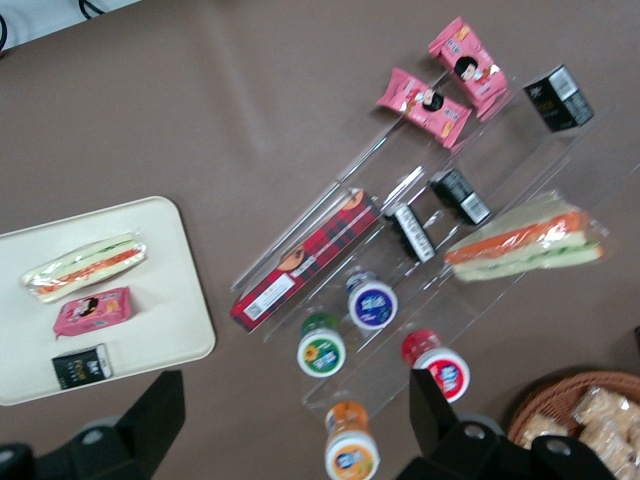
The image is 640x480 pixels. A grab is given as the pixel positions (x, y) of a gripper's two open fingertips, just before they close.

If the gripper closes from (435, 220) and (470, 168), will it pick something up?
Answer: Yes

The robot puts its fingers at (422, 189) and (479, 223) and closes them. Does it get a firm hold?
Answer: No

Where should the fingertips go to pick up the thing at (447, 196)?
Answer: [[429, 214], [483, 180]]

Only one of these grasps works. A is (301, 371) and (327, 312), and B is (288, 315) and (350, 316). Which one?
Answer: A

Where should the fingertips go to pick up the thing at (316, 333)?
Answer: [[290, 346], [351, 343]]

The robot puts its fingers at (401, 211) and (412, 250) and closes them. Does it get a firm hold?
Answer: No

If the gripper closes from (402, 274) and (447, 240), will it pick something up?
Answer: No

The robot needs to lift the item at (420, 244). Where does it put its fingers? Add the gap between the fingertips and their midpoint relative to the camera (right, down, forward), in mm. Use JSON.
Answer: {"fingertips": [[389, 242], [424, 219]], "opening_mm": 52, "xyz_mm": [105, -12, 491]}

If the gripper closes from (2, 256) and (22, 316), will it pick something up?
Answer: No

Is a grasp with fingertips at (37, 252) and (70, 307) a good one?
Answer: Yes

